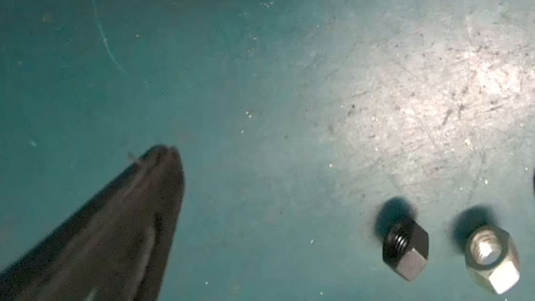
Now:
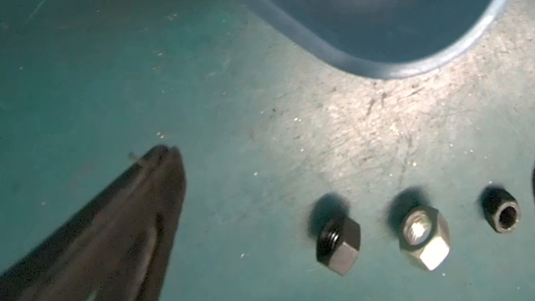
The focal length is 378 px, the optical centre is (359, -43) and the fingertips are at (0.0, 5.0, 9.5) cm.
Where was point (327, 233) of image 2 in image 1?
[394, 236]
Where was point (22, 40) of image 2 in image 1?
[140, 10]
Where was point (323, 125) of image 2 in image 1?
[398, 128]
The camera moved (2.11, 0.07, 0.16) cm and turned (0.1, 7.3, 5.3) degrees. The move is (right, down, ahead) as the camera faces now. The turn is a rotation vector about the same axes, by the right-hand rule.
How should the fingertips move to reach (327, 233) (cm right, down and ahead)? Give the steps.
Same point in image 1: (394, 236)
Lens distortion: small
With the camera's turn undone = (394, 236) rotated by (-0.1, -7.3, -5.3) degrees = (371, 233)
Parallax in x = 371 - 327 = 44 px
Pixels from centre = 371 - 359 = 12 px
Depth = (focal length × move right - pixels from centre × move ahead) / parallax = (378 × 2.11 - 12 × 0.16) / 44 = (797.58 - 1.92) / 44 = 795.66 / 44 = 18.1 cm
Right of the camera ≈ -1.5 cm
Down from the camera ≈ 12.4 cm
Offset = (right, down, depth) - fingertips = (-1.5, 12.4, 18.1) - (0.0, 5.0, 9.5) = (-1.5, 7.4, 8.6) cm
Between the fingers? no
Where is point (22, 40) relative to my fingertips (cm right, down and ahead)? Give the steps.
Same point in image 1: (140, 10)
Lens distortion: small
With the camera's turn undone = (140, 10) rotated by (-0.1, -7.3, -5.3) degrees = (77, 39)
Parallax in x = 77 - 22 = 55 px
Pixels from centre = 77 - 359 = -282 px
Depth = (focal length × move right - pixels from centre × move ahead) / parallax = (378 × 2.11 - (-282) × 0.16) / 55 = (797.58 - (-45.12)) / 55 = 842.7 / 55 = 15.3 cm
Right of the camera ≈ -13.7 cm
Down from the camera ≈ 3.2 cm
Offset = (right, down, depth) - fingertips = (-13.7, 3.2, 15.3) - (0.0, 5.0, 9.5) = (-13.7, -1.8, 5.8) cm
Between the fingers? no
